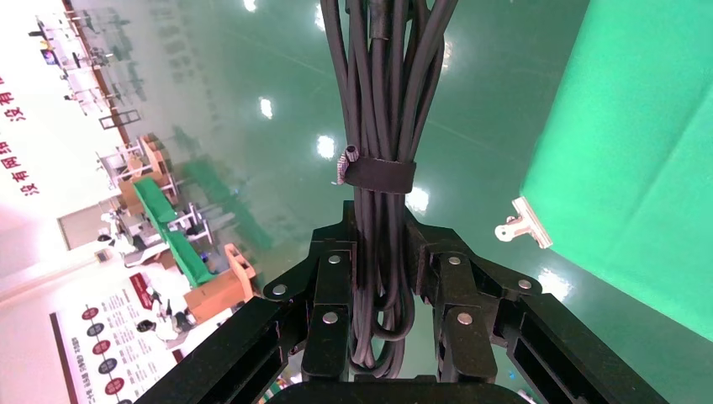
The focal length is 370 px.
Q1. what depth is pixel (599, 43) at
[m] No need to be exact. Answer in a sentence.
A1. In camera coordinates, pixel (599, 43) has a depth of 0.37 m.

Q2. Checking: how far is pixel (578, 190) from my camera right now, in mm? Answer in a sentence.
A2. In camera coordinates, pixel (578, 190) has a depth of 457 mm.

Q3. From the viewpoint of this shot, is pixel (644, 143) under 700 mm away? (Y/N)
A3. Y

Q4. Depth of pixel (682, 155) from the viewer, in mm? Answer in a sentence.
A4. The z-distance from the camera to pixel (682, 155) is 360 mm.

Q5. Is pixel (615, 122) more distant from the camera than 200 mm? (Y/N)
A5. Y

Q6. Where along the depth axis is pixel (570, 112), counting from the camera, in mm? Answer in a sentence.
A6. Pixel (570, 112) has a depth from the camera of 424 mm.

